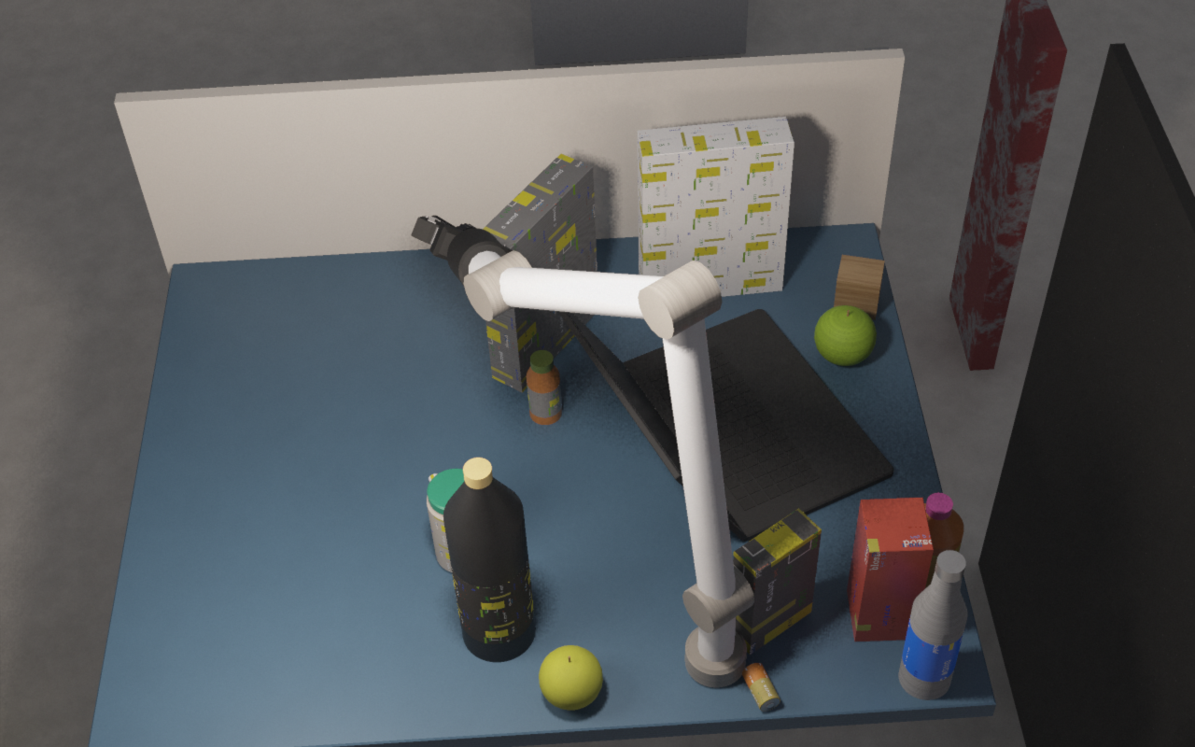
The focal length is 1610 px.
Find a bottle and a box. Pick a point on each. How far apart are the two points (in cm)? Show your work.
Bottle: at (543, 388), depth ≈ 208.7 cm
Box: at (716, 201), depth ≈ 215.4 cm
Gap in the image plane ≈ 34.0 cm
Depth gap = 215.4 - 208.7 = 6.7 cm
Straight-line distance = sqrt(gap in the image plane^2 + depth gap^2) = sqrt(34.0^2 + 6.7^2) = 34.7 cm
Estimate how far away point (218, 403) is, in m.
2.182
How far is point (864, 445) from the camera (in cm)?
208.6
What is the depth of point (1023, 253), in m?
3.664
